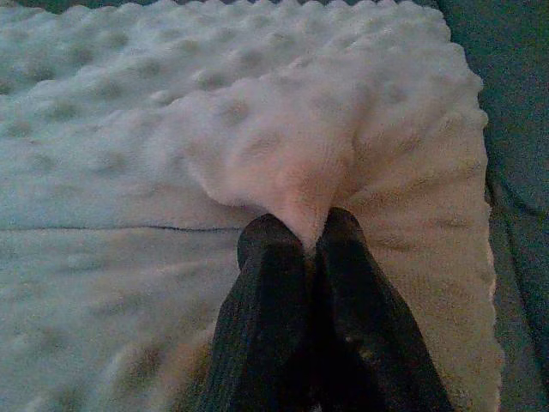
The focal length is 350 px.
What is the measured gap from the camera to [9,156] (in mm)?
119

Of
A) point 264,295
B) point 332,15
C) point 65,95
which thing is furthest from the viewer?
point 332,15

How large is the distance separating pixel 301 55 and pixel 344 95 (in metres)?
0.058

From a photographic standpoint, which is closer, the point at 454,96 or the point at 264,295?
the point at 264,295

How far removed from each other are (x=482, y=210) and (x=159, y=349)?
0.108 m

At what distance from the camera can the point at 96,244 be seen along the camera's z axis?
103 millimetres

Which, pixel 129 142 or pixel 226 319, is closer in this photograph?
pixel 226 319

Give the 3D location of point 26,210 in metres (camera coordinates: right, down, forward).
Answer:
(-0.078, 0.002, 0.108)

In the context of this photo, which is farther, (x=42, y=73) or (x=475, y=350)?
(x=42, y=73)

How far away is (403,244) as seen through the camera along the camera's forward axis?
0.106 m

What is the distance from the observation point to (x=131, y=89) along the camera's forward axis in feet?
0.479

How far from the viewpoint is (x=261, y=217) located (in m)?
0.086

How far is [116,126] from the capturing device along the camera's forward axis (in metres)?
0.124

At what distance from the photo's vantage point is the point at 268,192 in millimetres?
87

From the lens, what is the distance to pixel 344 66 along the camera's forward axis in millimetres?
142

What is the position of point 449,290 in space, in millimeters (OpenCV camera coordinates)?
(47, 24, 94)

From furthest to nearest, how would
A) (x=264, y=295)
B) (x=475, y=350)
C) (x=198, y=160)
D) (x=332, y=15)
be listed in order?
(x=332, y=15)
(x=198, y=160)
(x=475, y=350)
(x=264, y=295)

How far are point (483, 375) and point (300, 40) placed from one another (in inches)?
6.39

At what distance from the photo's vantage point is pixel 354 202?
10.9 centimetres

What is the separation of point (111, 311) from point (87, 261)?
0.020 m

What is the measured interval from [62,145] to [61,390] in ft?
0.273

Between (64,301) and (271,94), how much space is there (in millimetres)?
87

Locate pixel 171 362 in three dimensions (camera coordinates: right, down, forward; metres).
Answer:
(-0.023, 0.035, 0.077)
